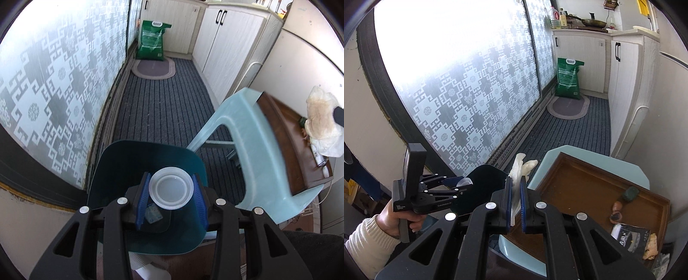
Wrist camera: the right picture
(1) Check which of the bin at [484, 183] and the crumpled white tissue at [519, 166] is farther from the camera.
A: the bin
B: the crumpled white tissue
Solution: A
(2) Depth estimate for pixel [624, 155], please.
A: 32.0 inches
B: 50.2 inches
C: 20.4 inches
D: 13.0 inches
Solution: C
(3) How far does pixel [564, 113] lie from the point of view of this shot?
A: 20.1 inches
B: 29.1 inches
C: 42.1 inches
Solution: C
(4) Let me know the depth of pixel [565, 129].
A: 75.2 inches
B: 36.6 inches
Solution: B
(5) Tell me the depth offset from pixel [483, 218] to pixel [606, 221].
A: 3.1 inches
B: 0.3 inches
C: 0.7 inches
D: 1.4 inches
Solution: A
(6) I need to know: is pixel [536, 111] over 70 inches from the camera?
A: No
B: Yes
Solution: A
(7) Compute the depth of pixel [565, 132] in camera coordinates.
A: 35.9 inches
B: 64.8 inches
Solution: A
